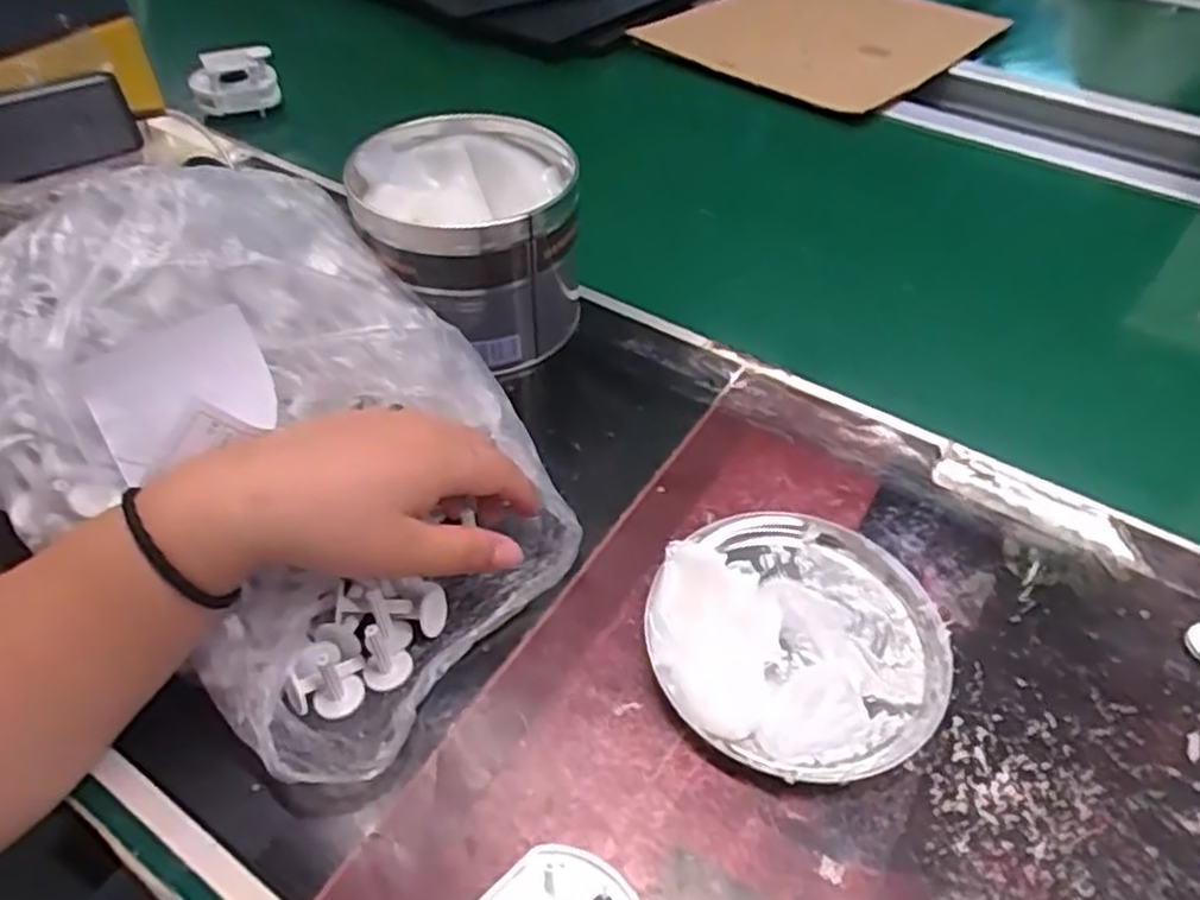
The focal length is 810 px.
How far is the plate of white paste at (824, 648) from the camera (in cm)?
35.4
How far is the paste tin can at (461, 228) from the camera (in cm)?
48.7
